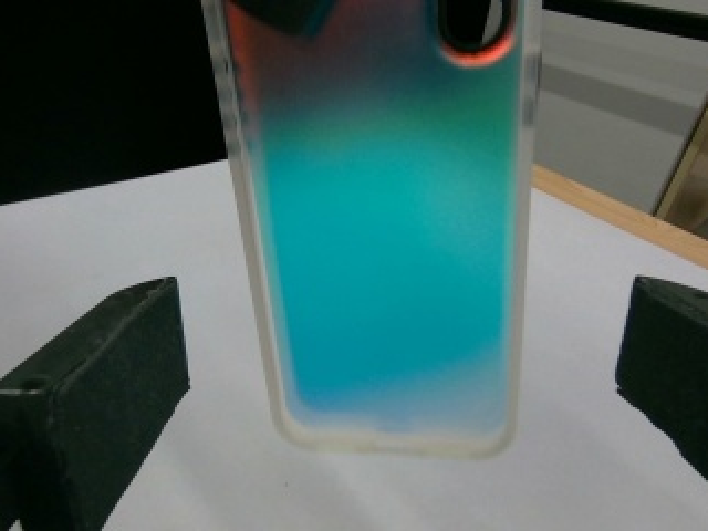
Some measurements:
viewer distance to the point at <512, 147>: 11.0 centimeters
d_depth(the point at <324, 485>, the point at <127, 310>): 13.8 centimeters
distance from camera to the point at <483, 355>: 12.9 centimeters
